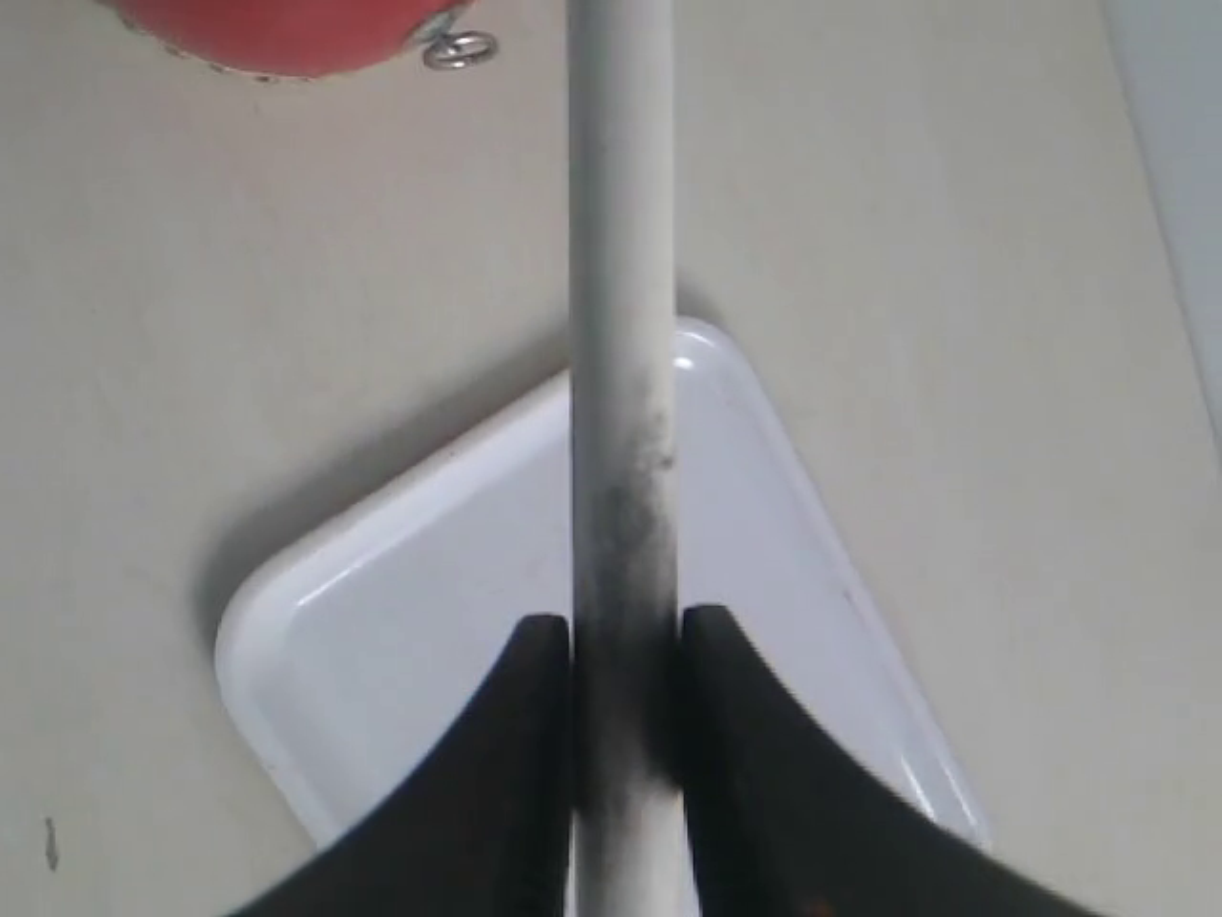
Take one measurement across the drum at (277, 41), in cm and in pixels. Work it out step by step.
Real size ≈ 8.6 cm
Endpoints: (159, 41), (495, 41)
Size in pixels = 495 - 159 = 336 px
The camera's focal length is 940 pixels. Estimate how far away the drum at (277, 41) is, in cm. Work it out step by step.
Depth = focal length * real size / size in pixels = 940 * 8.6 / 336 = 24.1 cm
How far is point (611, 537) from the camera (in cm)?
10.3
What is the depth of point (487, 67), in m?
0.304
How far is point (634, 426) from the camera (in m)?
0.103
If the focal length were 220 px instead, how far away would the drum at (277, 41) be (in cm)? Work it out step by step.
Depth = focal length * real size / size in pixels = 220 * 8.6 / 336 = 5.6 cm
